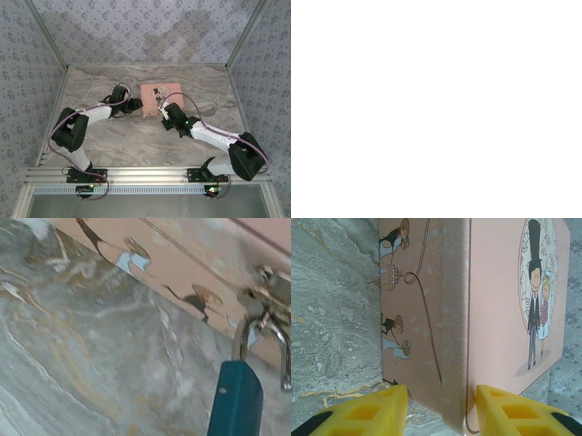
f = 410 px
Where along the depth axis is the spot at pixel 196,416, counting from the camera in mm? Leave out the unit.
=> 174
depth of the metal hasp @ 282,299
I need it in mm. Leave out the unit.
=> 115
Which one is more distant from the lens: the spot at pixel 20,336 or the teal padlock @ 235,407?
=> spot at pixel 20,336
